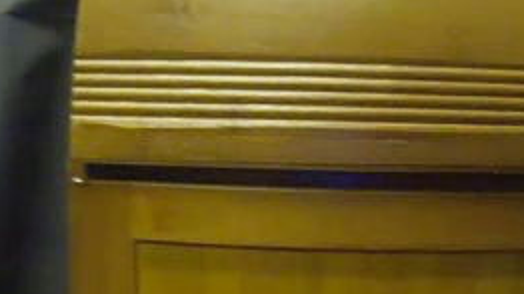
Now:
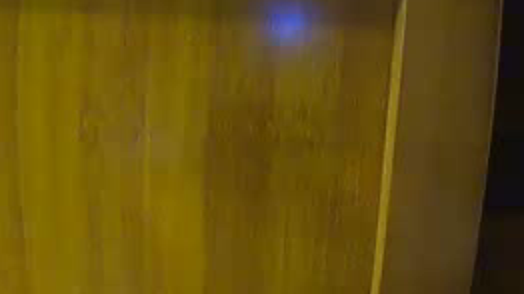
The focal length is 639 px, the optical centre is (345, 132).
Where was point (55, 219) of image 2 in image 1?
out of view
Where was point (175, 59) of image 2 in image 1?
out of view
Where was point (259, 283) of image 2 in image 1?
out of view
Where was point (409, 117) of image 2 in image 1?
out of view
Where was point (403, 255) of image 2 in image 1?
out of view
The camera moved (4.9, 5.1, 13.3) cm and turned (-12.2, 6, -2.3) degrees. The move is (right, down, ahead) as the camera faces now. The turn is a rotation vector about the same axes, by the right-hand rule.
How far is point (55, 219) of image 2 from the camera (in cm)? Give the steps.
Match in image 1: out of view, so can't triangulate
Depth by eye ≈ 17.9 cm
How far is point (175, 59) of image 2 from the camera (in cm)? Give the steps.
Match in image 1: out of view, so can't triangulate
Depth by eye ≈ 17.4 cm
